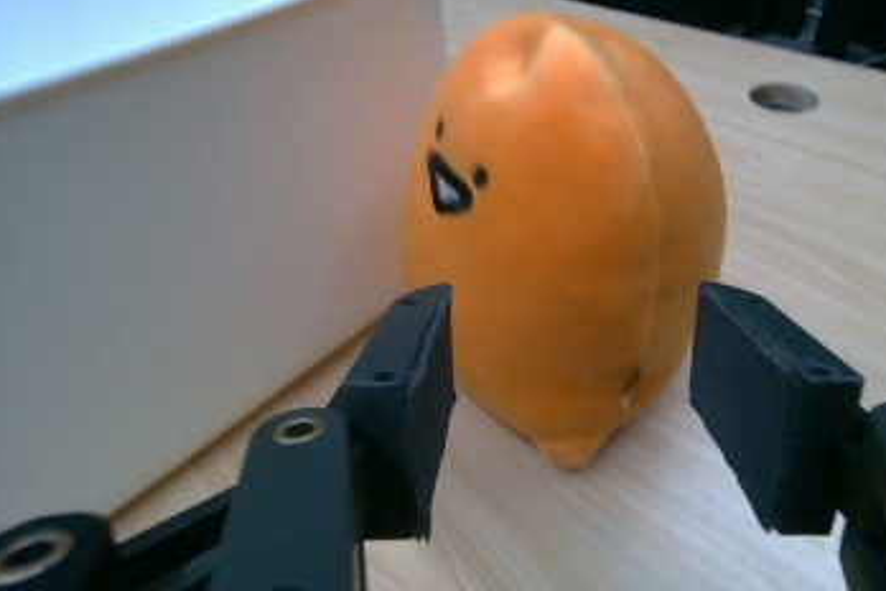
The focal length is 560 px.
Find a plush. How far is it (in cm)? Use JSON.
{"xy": [566, 202], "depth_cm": 15.1}
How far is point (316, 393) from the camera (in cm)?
24.1
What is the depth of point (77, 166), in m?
0.138
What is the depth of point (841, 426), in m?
0.071
